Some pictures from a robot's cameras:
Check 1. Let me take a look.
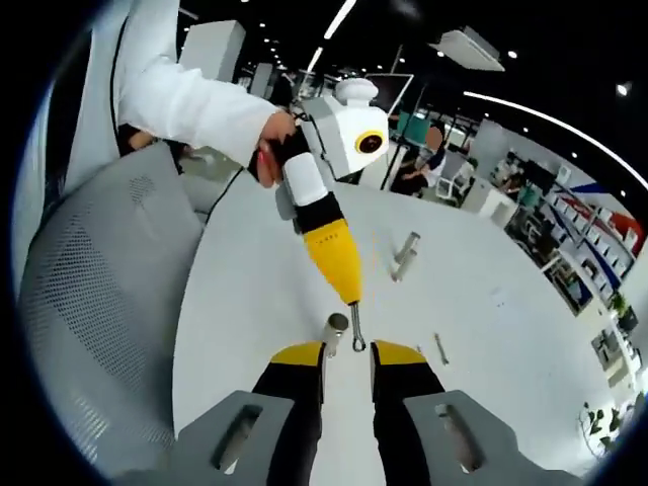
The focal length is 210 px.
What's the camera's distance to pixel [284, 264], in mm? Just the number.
309
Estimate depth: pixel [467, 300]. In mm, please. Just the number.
353
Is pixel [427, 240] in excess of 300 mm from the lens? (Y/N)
Y
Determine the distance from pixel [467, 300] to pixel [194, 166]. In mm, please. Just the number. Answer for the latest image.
1325
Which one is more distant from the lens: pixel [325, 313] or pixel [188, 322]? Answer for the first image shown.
pixel [325, 313]
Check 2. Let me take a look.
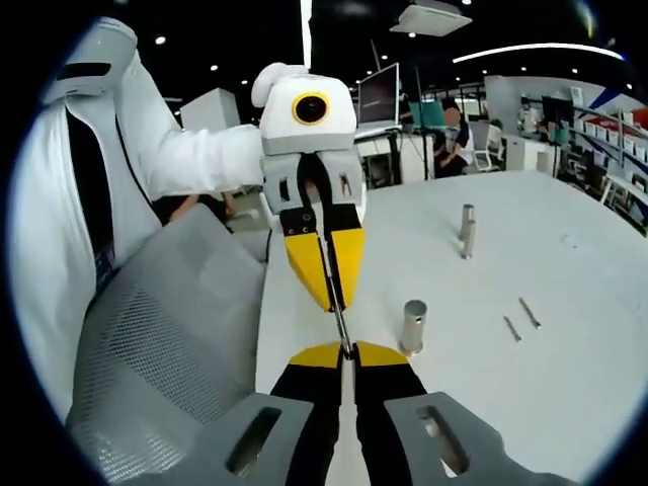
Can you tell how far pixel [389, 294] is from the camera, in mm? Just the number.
270
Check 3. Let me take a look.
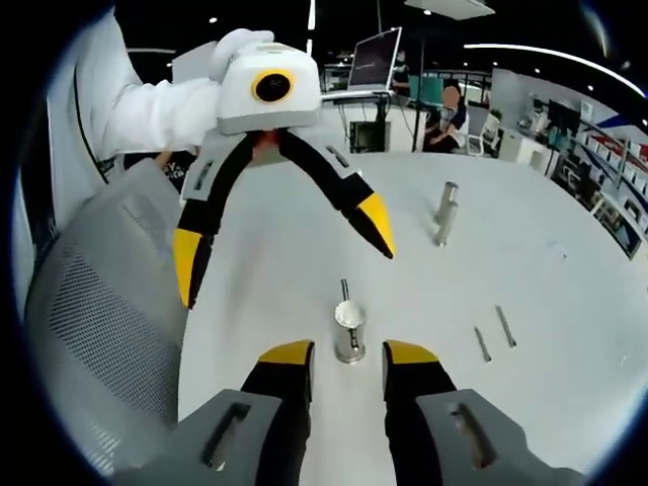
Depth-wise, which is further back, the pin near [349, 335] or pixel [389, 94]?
pixel [389, 94]
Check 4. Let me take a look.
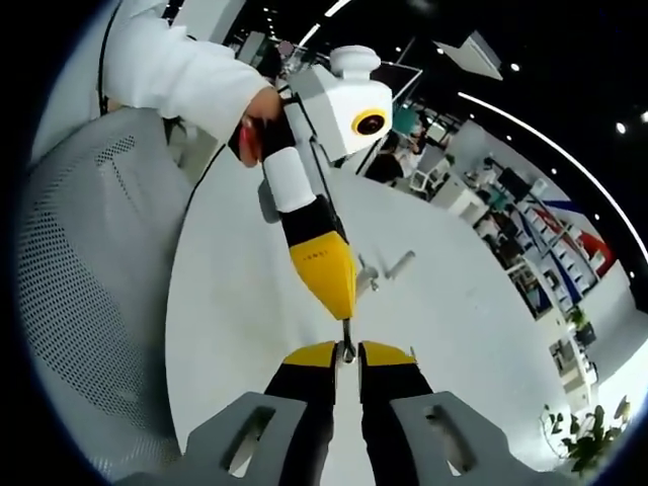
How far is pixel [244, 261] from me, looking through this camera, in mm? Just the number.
248
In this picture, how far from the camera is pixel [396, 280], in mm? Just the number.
360
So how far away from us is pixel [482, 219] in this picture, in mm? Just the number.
3292
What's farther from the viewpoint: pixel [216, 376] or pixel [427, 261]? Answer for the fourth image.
pixel [427, 261]
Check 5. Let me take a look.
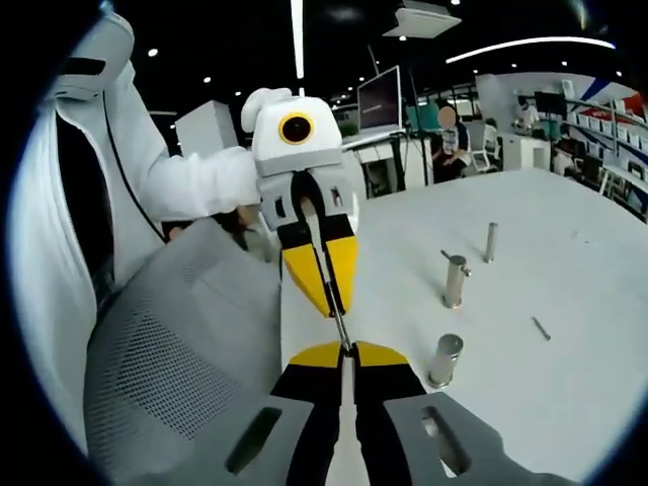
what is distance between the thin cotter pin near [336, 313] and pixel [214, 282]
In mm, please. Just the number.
192
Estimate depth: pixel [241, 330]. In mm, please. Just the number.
237
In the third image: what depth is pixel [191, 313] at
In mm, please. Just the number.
193
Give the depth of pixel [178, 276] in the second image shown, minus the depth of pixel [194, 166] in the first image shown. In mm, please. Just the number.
-736
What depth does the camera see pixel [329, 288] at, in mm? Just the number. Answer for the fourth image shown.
108
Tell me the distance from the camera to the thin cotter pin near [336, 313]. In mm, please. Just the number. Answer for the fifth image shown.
127
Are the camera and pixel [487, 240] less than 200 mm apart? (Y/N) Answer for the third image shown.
N
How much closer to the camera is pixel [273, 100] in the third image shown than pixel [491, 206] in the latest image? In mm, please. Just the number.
309
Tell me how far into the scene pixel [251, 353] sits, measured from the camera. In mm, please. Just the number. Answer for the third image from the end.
165
